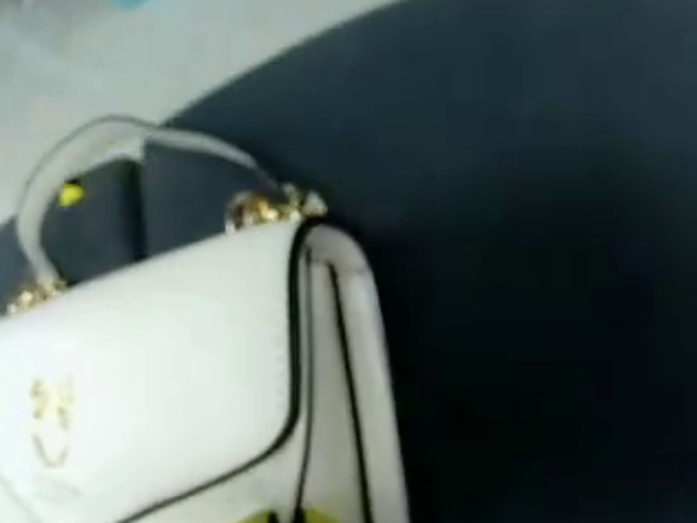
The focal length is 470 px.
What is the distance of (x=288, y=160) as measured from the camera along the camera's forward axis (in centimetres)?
19.6

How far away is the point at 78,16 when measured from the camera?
150.8 cm

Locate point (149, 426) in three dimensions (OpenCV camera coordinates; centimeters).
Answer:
(-6.0, 4.9, 12.7)

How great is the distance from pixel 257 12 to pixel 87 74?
678 millimetres

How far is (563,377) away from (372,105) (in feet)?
0.418

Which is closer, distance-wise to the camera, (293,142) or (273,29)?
(293,142)

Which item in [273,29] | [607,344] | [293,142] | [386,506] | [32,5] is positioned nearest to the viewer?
[386,506]

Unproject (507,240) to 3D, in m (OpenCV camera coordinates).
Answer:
(0.057, -0.009, 0.164)

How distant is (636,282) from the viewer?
0.147m

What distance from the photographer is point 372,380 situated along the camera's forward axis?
13.3 cm

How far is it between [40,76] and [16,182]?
47.2cm

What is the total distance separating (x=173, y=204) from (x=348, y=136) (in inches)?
3.44

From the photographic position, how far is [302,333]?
0.124m

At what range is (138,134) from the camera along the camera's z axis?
228 millimetres

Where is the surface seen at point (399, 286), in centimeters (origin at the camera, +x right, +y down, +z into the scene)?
(1.9, 0.9, 17.2)

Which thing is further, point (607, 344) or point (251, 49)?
point (251, 49)

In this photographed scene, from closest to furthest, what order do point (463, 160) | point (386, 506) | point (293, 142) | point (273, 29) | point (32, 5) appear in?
point (386, 506)
point (463, 160)
point (293, 142)
point (273, 29)
point (32, 5)

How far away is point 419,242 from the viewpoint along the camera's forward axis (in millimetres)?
173

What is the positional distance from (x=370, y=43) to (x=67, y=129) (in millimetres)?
1559

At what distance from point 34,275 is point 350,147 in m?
0.194

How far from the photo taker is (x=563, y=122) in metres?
0.165

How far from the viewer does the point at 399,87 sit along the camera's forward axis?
0.614ft

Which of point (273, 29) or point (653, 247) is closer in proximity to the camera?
point (653, 247)
